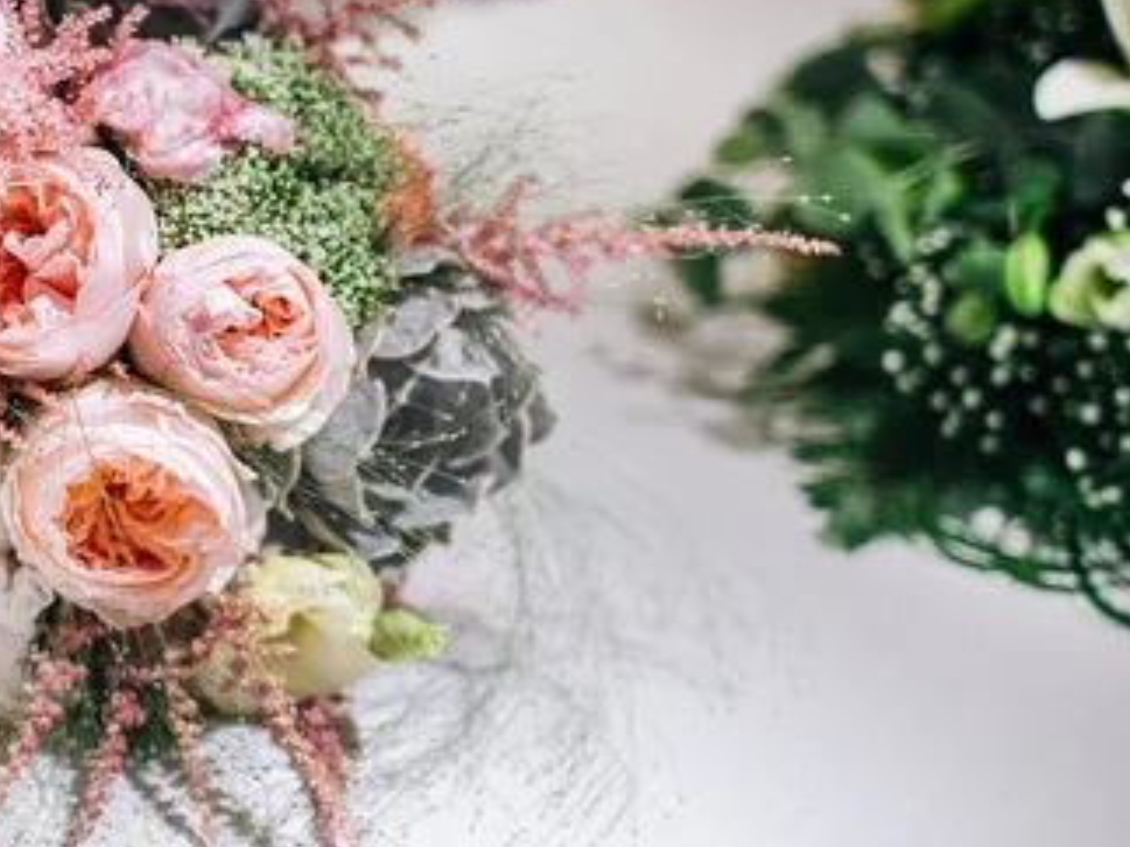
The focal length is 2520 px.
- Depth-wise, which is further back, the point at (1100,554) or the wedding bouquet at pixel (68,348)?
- The point at (1100,554)
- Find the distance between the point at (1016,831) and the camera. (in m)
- About 0.722 m
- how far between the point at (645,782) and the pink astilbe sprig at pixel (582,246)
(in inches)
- About 6.2 in
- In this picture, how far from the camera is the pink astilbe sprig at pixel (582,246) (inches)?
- About 27.8 in
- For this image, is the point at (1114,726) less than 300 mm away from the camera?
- No
